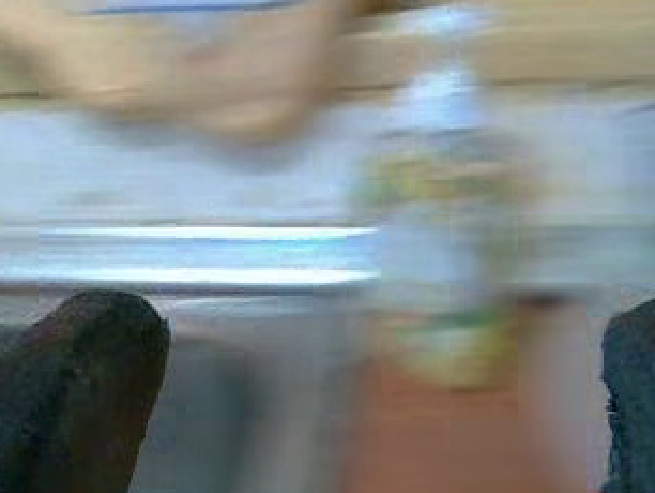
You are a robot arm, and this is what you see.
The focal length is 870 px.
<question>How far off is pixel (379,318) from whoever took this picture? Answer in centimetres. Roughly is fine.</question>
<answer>Estimated at 45 centimetres.</answer>
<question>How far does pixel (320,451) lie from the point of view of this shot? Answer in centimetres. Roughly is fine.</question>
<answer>Looks like 41 centimetres.</answer>
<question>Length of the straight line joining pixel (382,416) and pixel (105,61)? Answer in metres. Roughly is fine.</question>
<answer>Around 0.28 metres.</answer>
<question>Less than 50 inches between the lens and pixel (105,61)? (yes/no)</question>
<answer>Yes</answer>
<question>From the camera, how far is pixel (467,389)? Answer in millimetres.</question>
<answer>That's 454 millimetres.</answer>
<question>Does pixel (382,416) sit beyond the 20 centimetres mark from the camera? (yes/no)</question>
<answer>Yes</answer>
